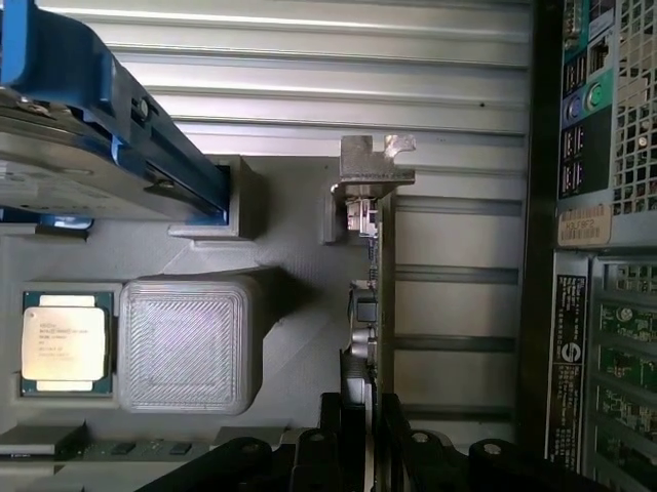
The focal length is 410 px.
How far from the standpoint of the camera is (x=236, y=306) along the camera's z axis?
0.083 m

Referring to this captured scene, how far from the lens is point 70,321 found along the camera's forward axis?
0.206 m

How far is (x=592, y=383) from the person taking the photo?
0.206 meters

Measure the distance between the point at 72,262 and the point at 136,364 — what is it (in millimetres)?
174

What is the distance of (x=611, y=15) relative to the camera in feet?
0.583

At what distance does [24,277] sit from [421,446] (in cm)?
23.0

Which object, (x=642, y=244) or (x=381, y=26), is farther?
(x=381, y=26)

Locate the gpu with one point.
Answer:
[378,296]

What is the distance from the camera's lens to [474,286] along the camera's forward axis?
9.10 inches

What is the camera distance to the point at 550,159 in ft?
0.696

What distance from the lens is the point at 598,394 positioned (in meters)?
0.203

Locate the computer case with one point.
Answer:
[539,256]

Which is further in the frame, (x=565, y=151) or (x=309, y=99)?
(x=309, y=99)

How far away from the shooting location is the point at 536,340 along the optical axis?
21.1 centimetres

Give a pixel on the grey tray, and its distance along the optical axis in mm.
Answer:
(298, 236), 224 mm

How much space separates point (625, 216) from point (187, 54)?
236 millimetres

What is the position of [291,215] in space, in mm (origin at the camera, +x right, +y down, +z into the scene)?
(-20, -19, 224)

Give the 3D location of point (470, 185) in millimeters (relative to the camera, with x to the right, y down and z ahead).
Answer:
(82, -38, 232)

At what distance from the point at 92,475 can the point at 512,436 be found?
216mm

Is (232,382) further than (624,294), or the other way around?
(624,294)
